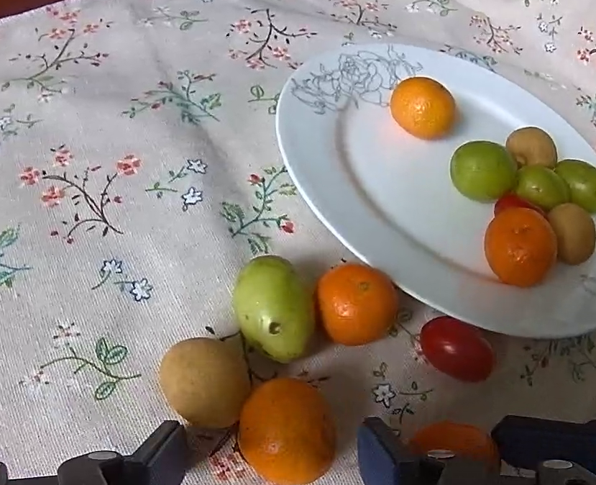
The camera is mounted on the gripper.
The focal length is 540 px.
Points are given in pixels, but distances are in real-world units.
Between point x=251, y=195 and point x=78, y=399, the distance is 11.2 centimeters.
Between point x=558, y=317 and point x=274, y=21, the distance is 22.8 centimeters.
Between point x=464, y=219 and point x=218, y=314, the distance is 12.3 centimeters.
From the lens, point x=78, y=399 is about 15.9 centimeters away.
The range from the camera to point x=251, y=195 is 22.9 centimeters.
